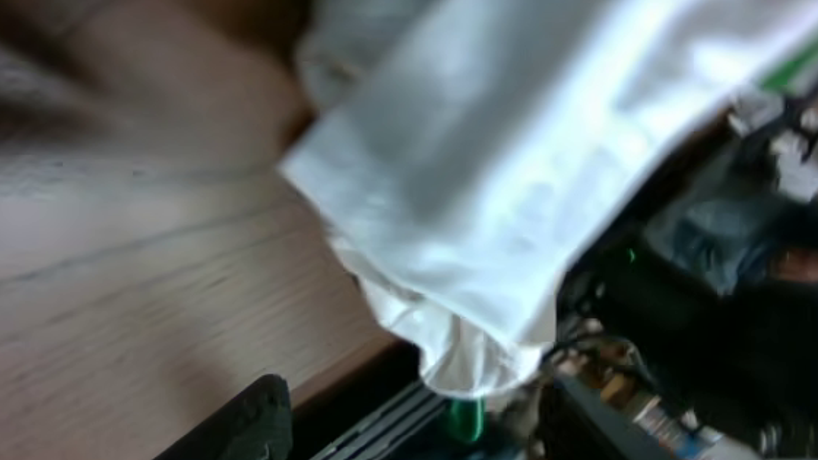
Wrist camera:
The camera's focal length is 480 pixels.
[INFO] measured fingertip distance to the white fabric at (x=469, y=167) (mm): 52
